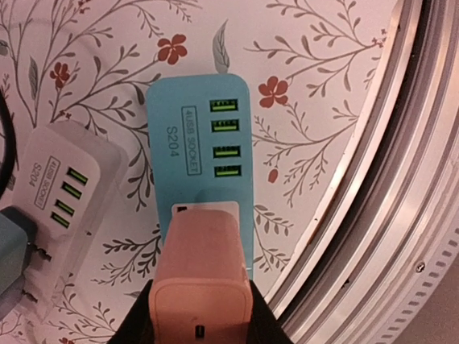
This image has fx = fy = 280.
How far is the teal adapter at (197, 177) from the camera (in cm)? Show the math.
Actual size ≈ 4.7 cm
Edge pixels: (155, 180), (252, 175)
Size in the image = √((252 − 155)² + (180 − 175)²) = 97 px
Depth = focal length × actual size ÷ size in the image = 280 × 4.7 ÷ 97 = 13.6 cm
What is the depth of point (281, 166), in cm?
15.9
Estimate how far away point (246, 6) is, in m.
0.142
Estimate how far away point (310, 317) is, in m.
0.181
